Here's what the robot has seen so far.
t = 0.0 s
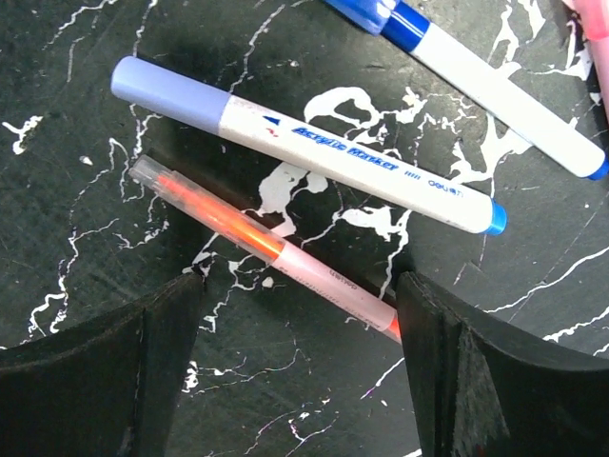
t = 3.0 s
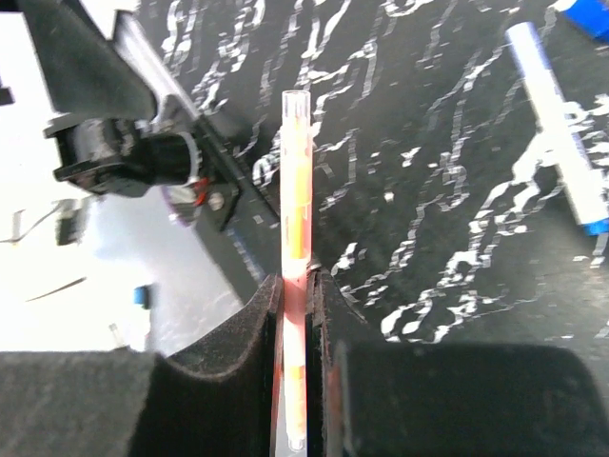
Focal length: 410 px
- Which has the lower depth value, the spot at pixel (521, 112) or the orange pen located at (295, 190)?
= orange pen located at (295, 190)
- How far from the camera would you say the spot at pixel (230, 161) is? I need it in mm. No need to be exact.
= 464
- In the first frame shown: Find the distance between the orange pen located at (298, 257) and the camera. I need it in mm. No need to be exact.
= 138
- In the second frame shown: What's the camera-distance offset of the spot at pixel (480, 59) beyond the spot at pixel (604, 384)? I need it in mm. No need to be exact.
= 33
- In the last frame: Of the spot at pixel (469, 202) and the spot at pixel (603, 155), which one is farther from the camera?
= spot at pixel (469, 202)
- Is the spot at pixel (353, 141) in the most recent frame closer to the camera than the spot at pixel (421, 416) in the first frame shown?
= no
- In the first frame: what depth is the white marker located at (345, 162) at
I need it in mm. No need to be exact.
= 122
